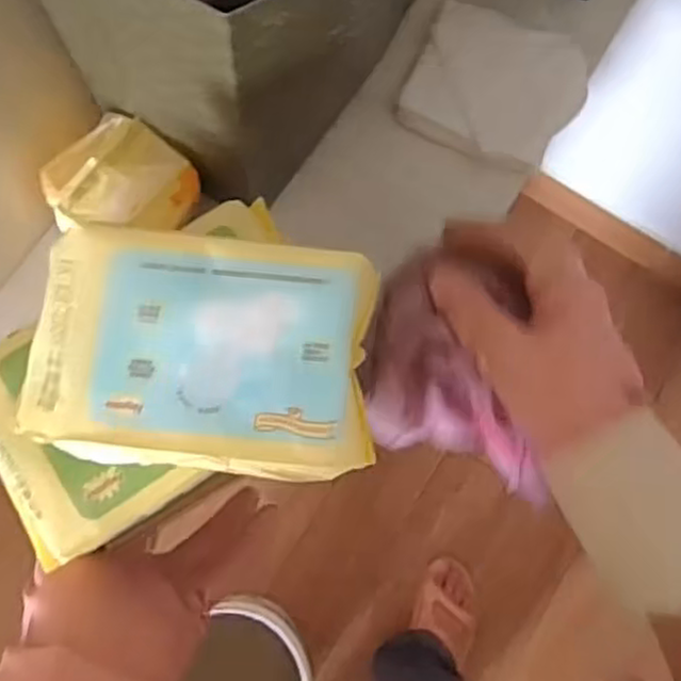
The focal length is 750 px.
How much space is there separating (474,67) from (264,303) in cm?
31.4

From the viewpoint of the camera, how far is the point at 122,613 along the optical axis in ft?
1.165

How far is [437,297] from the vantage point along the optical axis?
37.8 cm

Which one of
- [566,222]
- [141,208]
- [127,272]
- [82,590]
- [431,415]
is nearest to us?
[127,272]

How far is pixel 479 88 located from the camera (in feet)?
1.634

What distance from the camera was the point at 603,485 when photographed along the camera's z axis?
34.2 cm

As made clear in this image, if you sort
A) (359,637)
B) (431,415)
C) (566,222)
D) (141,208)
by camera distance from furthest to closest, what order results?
(566,222) → (359,637) → (431,415) → (141,208)

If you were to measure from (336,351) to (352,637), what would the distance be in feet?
3.070

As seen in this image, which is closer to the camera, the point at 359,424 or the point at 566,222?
the point at 359,424

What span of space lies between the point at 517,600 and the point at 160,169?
3.094 feet

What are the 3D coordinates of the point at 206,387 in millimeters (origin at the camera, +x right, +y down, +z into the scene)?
(-46, 15, 270)

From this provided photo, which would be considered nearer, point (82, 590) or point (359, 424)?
point (359, 424)

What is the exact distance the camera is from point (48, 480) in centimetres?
31.4

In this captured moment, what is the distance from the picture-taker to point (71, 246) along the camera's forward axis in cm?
27.3

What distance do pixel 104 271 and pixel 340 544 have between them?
91.6 cm

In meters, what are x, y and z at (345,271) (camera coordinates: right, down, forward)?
(0.002, -0.025, 0.268)

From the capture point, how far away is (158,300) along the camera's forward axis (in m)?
0.269

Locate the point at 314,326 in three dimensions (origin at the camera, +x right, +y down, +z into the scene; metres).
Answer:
(-0.009, -0.006, 0.267)

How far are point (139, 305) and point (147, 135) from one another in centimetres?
17.5

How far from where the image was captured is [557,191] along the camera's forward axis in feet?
3.902

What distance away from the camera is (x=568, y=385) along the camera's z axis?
35.1cm

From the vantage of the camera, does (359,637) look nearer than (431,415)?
No

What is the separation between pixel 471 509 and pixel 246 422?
945mm
